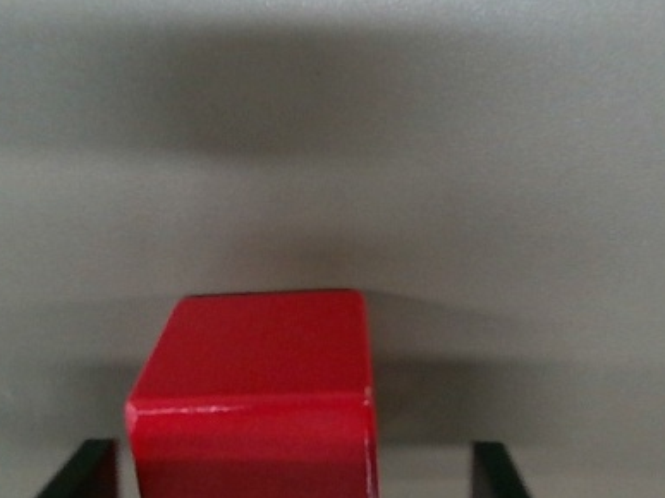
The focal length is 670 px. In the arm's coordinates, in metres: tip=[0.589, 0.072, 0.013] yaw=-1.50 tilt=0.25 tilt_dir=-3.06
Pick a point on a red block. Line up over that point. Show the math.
Red block: at (258, 466)
Going straight down, the gripper lands at: (295, 461)
Gap right in the image ≈ -0.004 m
Gap up in the image ≈ 0.021 m
Image right, in the arm's axes = (cos(yaw), sin(yaw)) = (cos(-1.50), sin(-1.50)) = (0.071, -0.997)
Image up, in the arm's axes = (-sin(yaw), cos(yaw)) = (0.997, 0.071)
Move = gap right · image right + gap up · image up = -0.004 · (0.071, -0.997) + 0.021 · (0.997, 0.071) = (0.021, 0.005) m
New position = tip + move = (0.589, 0.072) + (0.021, 0.005) = (0.610, 0.077) m
Distance to move = √(0.021² + 0.005²) = 0.022 m
Lined up before moving (within 0.02 m)? 0.022 ≥ 0.02, so no
